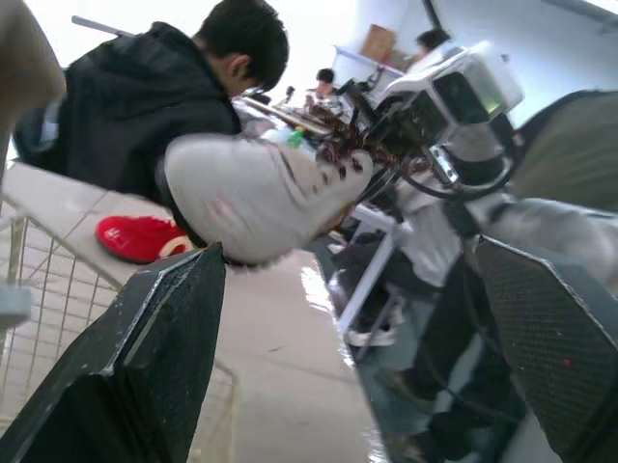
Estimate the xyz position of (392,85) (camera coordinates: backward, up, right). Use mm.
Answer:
(-272, 104, 58)

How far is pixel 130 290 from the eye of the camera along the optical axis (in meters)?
0.07

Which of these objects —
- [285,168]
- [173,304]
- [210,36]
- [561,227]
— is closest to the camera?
[173,304]

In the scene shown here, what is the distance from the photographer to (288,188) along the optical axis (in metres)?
0.21

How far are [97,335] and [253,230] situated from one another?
0.484 feet

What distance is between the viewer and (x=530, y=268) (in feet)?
0.26

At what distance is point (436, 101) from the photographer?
0.25 metres

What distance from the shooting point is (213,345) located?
0.302 feet

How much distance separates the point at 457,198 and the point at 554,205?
83 millimetres

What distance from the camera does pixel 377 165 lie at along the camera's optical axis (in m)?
0.24

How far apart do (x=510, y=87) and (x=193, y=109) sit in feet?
2.38

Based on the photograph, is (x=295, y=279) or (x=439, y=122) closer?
(x=439, y=122)

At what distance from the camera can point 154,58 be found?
834 mm

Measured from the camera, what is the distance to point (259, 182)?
0.676ft

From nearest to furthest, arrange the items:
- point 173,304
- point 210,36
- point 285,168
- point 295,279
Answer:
point 173,304, point 285,168, point 295,279, point 210,36

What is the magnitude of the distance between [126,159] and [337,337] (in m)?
0.60

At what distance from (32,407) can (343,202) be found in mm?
187

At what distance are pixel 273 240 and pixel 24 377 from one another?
0.26 meters

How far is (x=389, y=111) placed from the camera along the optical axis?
265 millimetres

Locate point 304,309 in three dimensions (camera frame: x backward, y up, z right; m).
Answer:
(-0.577, -0.118, -0.011)

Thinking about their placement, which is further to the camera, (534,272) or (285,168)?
(285,168)

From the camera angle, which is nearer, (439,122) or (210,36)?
(439,122)

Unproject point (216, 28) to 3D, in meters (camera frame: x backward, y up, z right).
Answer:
(-0.894, 0.479, -0.225)
